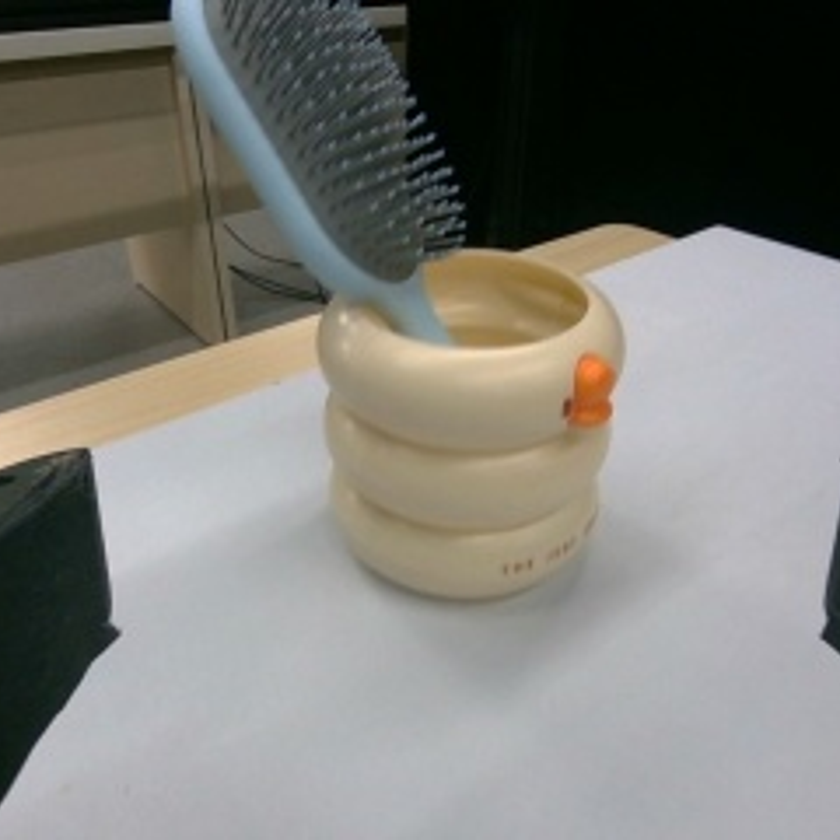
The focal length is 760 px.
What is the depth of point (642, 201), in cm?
133.5
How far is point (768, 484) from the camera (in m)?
0.335
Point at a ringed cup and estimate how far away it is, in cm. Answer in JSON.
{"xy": [470, 428], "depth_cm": 22.7}
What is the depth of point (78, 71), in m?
1.388
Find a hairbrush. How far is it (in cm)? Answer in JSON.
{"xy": [330, 134], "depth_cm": 21.8}
